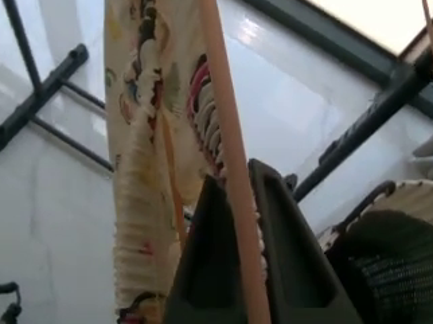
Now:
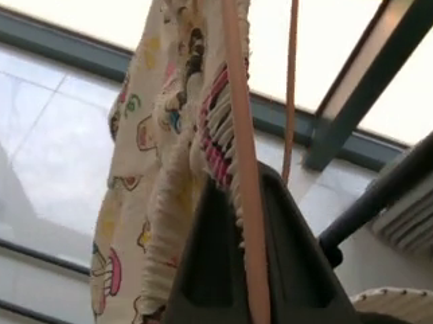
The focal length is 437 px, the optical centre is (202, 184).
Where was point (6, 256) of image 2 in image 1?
[87, 107]
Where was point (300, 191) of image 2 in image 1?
hidden
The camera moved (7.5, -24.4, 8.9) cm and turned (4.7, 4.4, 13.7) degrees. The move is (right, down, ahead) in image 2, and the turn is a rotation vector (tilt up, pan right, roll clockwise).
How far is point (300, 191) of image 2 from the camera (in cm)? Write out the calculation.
Same point in image 1: hidden, so can't triangulate
Depth ≈ 147.2 cm
